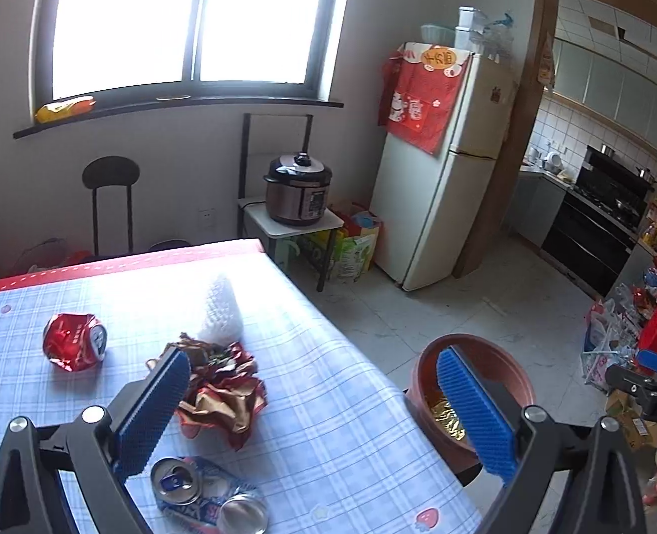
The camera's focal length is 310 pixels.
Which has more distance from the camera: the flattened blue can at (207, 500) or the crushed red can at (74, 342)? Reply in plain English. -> In this photo, of the crushed red can at (74, 342) and the flattened blue can at (207, 500), the more distant one is the crushed red can.
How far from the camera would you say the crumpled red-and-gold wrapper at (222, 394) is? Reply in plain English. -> The estimated depth of the crumpled red-and-gold wrapper at (222, 394) from the camera is 303 millimeters.
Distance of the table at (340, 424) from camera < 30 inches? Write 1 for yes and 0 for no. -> 1
